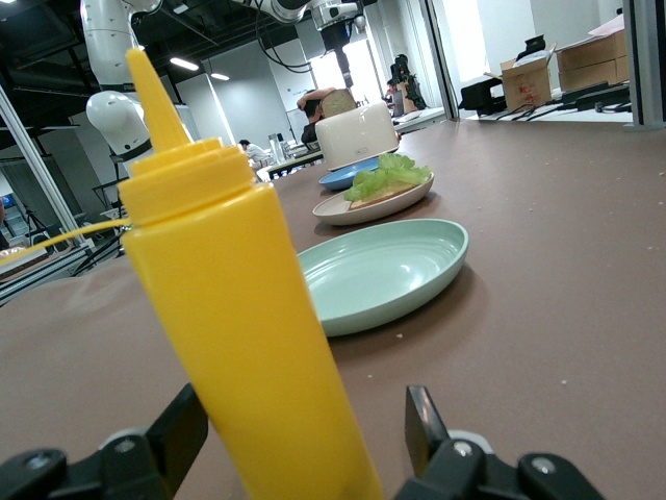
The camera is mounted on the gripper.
- Which one is closer up, pixel (x=275, y=383) or pixel (x=623, y=459)?
- Pixel (x=275, y=383).
- Which is at a greater distance from the camera, pixel (x=628, y=150) or pixel (x=81, y=247)?
- Pixel (x=81, y=247).
- What depth would a depth sensor at the camera report for pixel (x=384, y=370)? Roughly is fine.
- Roughly 10 inches.
- Pixel (x=297, y=424) nearer to the lens than pixel (x=446, y=152)? Answer yes or no.
- Yes.
- how far pixel (x=628, y=150) from pixel (x=446, y=152)
Roughly is fine.
- Roughly 19 inches.
- Distance between pixel (x=384, y=370) and pixel (x=275, y=383) please
Roughly is fine.
- Roughly 6 inches.
